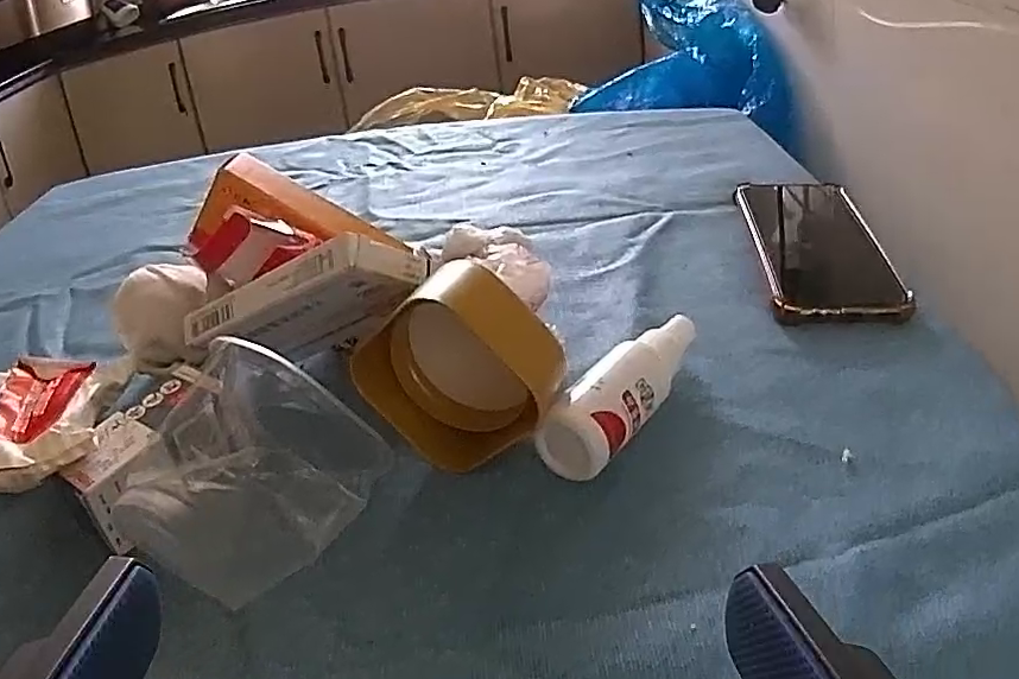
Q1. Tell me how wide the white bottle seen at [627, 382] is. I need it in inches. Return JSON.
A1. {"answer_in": 1.2}

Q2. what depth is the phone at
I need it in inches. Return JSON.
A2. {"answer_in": 14.1}

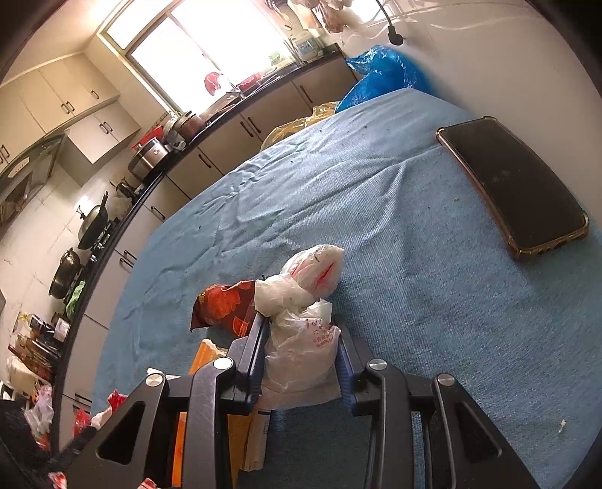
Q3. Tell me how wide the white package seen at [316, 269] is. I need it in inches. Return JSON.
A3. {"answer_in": 1.1}

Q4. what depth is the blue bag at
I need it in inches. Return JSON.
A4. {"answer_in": 17.6}

